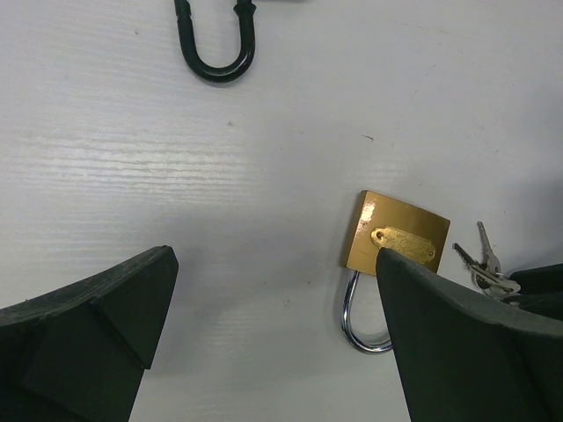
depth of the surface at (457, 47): 244 millimetres
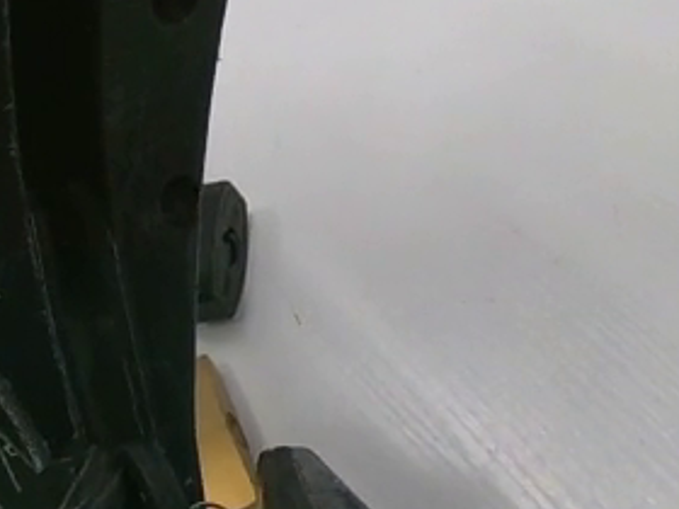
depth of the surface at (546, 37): 407 millimetres
